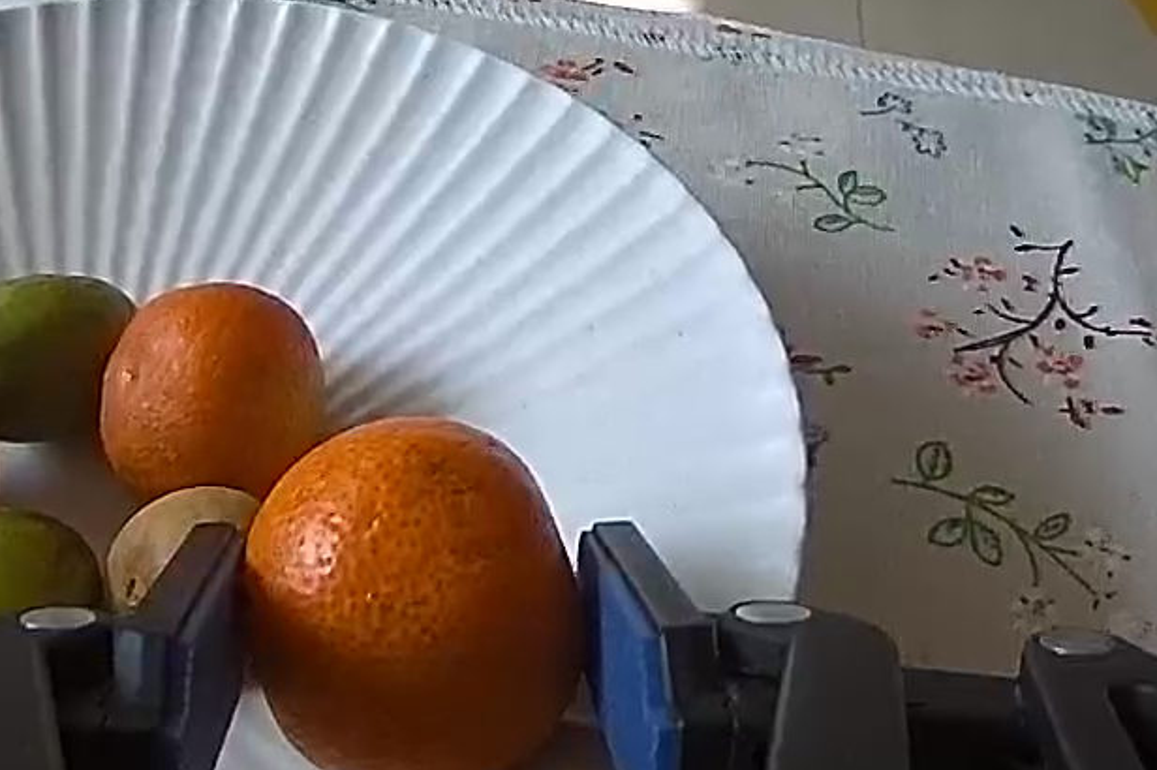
Q: the smaller orange fruit @ <216, 391> broader than 1.5 centimetres
A: yes
Q: Distance from the big orange @ <416, 628> to the green fruit @ <29, 348>? Use cm.
A: about 11.1 centimetres
